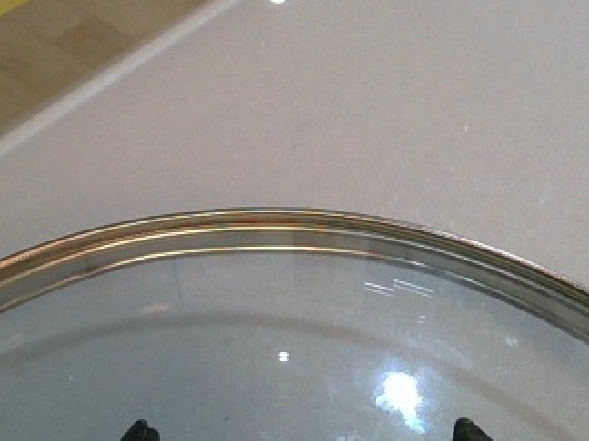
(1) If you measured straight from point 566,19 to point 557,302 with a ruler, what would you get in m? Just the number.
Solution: 0.157
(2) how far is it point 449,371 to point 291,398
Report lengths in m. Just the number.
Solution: 0.041
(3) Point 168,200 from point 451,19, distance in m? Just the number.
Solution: 0.143
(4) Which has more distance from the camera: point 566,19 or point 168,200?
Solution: point 566,19
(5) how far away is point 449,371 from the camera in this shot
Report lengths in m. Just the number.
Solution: 0.185
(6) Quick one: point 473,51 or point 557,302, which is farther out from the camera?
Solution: point 473,51
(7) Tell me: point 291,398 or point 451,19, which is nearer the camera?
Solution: point 291,398
